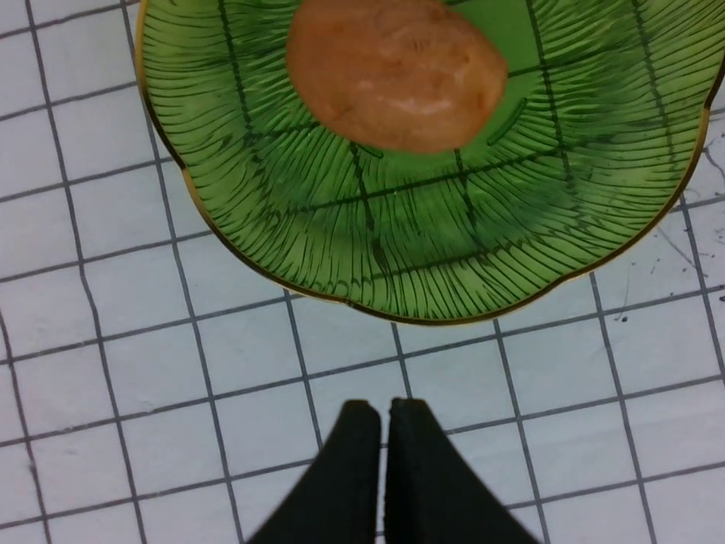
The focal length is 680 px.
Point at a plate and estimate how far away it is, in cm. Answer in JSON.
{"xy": [456, 249], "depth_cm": 32.1}
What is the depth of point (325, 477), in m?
0.088
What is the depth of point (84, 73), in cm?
33.9
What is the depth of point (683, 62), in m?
0.298
